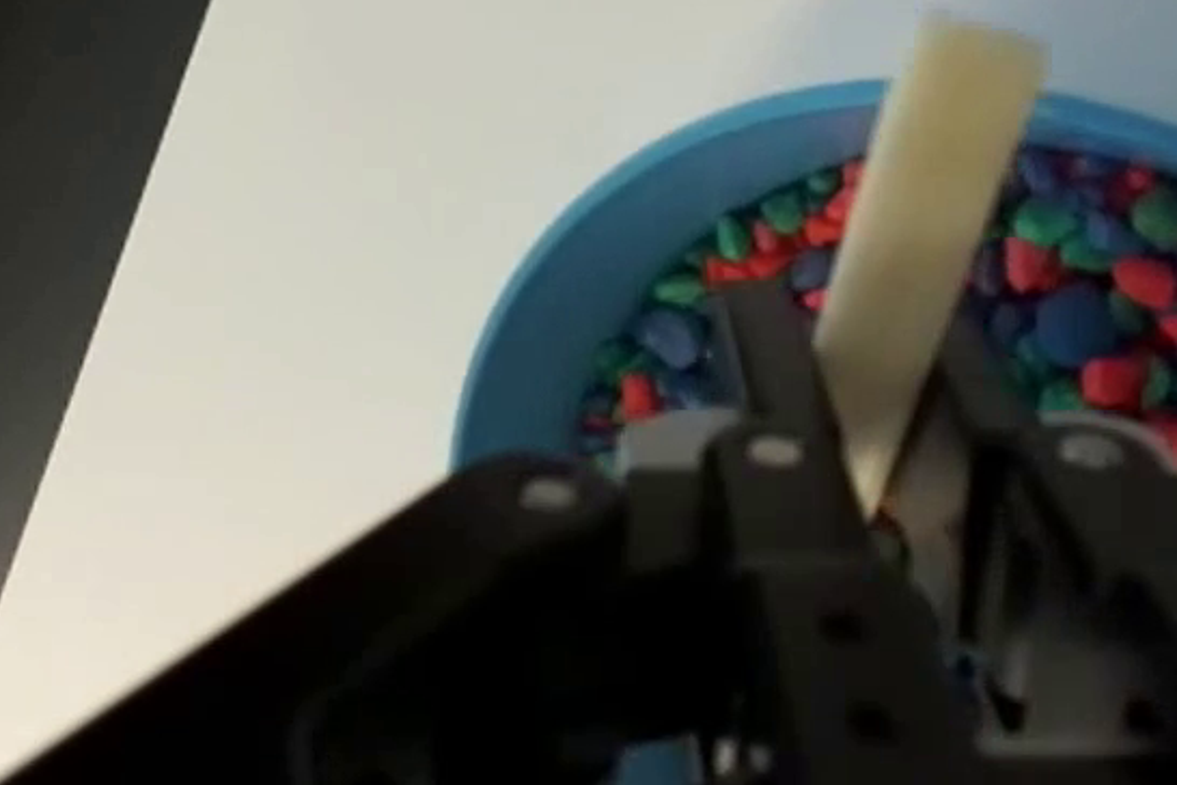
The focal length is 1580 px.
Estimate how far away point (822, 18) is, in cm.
26.9
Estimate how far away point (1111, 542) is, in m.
0.12
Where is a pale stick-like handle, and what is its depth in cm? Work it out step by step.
Pixel: (960, 93)
Endpoints: (845, 236), (963, 281)
Apparent span = sqrt((963 - 845)**2 + (281 - 236)**2) = 126 px
Actual span ~ 1.2 cm
Distance = focal length * actual span / apparent span = 1580 * 1.2 / 126 = 15.0 cm
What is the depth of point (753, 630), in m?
0.10
